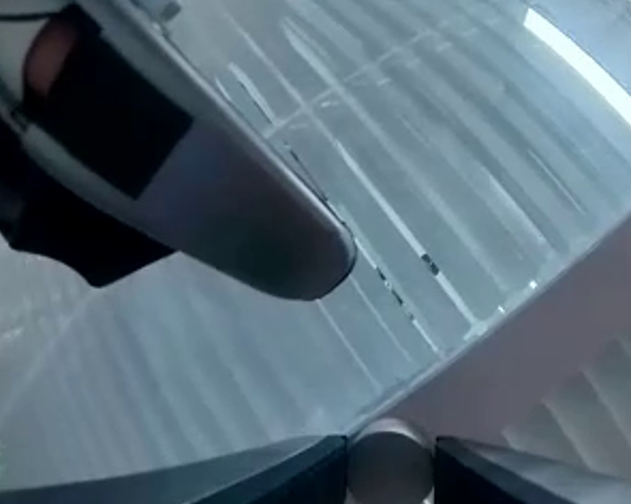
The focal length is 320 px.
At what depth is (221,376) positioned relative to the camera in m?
0.17

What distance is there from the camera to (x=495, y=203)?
143mm

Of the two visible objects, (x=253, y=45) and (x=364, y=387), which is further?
(x=253, y=45)

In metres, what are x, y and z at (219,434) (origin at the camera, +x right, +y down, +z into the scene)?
(-0.055, 0.095, 0.159)

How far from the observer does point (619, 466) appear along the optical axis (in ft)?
0.30

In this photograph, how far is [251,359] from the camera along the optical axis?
0.534 ft

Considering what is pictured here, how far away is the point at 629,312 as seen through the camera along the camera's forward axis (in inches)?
3.57

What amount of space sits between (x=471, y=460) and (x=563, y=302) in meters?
0.07

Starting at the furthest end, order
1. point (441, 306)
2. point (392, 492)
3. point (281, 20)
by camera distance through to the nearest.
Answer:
point (281, 20), point (441, 306), point (392, 492)

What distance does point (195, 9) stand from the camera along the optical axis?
10.16 inches

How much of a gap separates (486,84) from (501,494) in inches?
7.67

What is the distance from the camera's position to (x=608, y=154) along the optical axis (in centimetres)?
12.7

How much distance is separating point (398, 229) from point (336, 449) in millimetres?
105

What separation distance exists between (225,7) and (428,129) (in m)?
0.21

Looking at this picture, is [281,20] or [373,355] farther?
[281,20]

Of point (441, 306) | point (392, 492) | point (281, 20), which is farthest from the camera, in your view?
point (281, 20)

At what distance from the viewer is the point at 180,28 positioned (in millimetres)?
256

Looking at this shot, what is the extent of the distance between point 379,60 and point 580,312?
7.08 inches

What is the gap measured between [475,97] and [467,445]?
0.17 metres

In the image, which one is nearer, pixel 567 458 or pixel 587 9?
pixel 567 458

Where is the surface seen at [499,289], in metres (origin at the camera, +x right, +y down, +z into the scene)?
(0.084, 0.017, 0.132)

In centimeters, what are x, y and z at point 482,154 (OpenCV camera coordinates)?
(8.5, -5.3, 15.1)

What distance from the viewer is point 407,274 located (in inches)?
5.89
